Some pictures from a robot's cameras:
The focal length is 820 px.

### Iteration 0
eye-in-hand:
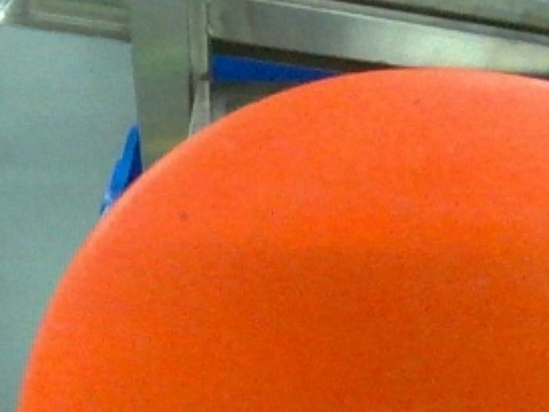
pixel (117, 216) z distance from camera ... 7 centimetres
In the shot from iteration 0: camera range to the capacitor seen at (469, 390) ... 6 centimetres

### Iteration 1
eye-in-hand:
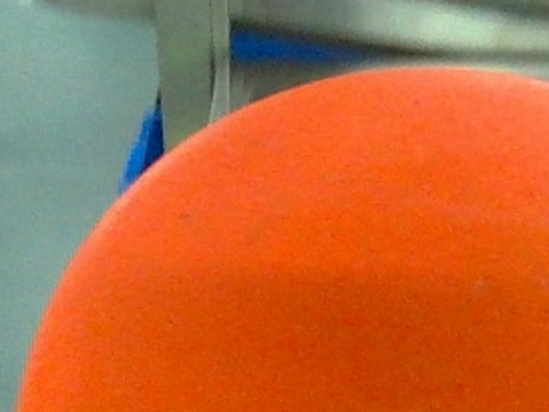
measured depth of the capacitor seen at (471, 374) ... 6 centimetres
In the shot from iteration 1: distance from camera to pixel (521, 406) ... 6 centimetres
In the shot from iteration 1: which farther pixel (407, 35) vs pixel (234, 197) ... Pixel (407, 35)
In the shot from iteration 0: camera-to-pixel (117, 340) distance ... 7 centimetres
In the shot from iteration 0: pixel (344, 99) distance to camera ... 8 centimetres
